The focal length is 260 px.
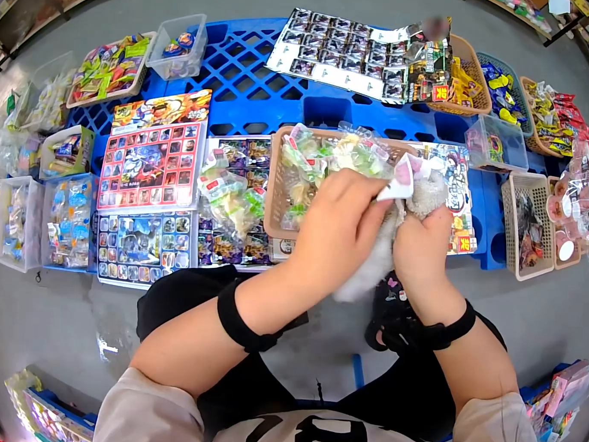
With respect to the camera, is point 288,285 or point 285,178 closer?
point 288,285

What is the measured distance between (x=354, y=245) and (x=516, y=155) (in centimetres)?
87.8

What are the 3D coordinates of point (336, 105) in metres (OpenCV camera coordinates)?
(0.118, -0.338, 0.711)

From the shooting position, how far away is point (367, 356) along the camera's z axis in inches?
28.01

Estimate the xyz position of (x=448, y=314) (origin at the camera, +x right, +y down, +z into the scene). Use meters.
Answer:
(0.152, 0.095, 0.220)

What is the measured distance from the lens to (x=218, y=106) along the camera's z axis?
670 mm

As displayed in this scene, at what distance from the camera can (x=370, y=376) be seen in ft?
2.186

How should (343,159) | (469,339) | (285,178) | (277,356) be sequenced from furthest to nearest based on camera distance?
(277,356)
(285,178)
(343,159)
(469,339)

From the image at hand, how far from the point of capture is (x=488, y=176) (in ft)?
2.148

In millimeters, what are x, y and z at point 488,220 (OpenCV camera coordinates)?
(591, -3, 648)

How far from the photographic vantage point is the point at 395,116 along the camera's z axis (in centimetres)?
68.4

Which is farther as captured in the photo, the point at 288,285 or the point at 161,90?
the point at 161,90

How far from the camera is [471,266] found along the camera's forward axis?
74.6cm

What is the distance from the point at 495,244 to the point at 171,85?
3.734 ft

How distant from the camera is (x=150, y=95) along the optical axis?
26.02 inches

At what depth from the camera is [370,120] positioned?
686mm

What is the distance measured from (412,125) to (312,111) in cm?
29.8

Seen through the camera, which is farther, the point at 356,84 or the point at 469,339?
the point at 356,84

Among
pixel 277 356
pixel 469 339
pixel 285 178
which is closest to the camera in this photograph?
pixel 469 339

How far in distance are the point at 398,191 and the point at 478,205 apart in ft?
2.110

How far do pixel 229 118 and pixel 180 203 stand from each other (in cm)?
26.2

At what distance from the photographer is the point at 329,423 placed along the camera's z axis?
221 mm

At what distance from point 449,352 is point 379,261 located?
0.140 m
